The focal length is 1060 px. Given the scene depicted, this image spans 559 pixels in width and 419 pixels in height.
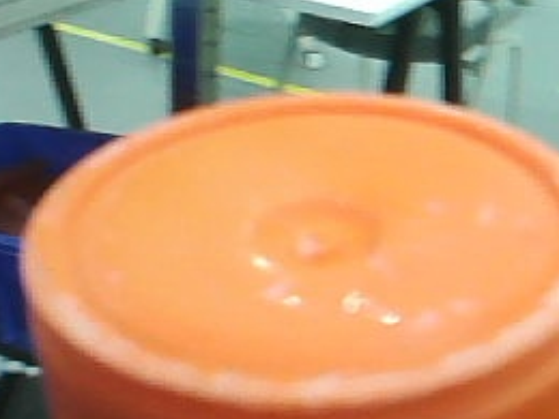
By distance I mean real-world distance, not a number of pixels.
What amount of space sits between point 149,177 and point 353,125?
1.9 cm

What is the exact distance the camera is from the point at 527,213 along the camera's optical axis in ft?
0.28

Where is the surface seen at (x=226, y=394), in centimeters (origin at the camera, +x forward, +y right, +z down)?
(7.0, -0.3, 1.2)

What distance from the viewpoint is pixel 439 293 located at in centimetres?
7.6

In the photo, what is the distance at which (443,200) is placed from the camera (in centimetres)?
8.5

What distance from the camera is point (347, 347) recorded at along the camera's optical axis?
0.239ft

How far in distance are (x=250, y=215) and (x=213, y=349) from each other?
15 millimetres

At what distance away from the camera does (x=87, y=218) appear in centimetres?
8.5

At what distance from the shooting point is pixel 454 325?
0.07 metres

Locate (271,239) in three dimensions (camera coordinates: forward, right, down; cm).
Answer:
(8.2, -0.1, 0.2)

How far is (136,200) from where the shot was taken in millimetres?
86

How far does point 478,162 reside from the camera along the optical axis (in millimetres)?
89

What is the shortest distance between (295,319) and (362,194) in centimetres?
1.5

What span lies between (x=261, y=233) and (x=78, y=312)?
1.5cm

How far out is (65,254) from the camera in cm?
8.1

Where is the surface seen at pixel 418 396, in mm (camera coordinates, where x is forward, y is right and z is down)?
(69, 9, 12)
